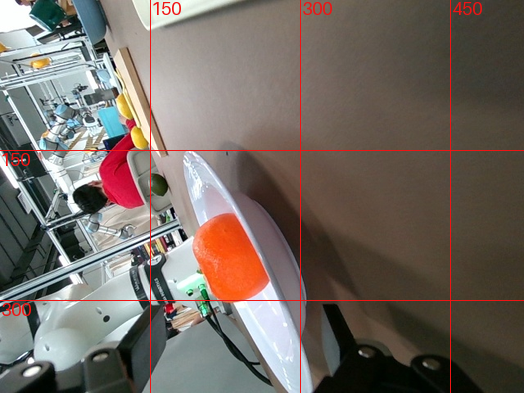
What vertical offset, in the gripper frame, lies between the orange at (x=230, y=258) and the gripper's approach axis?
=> up 0.007m
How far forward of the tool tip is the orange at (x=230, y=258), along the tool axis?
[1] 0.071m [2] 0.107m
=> [1] 0.071m
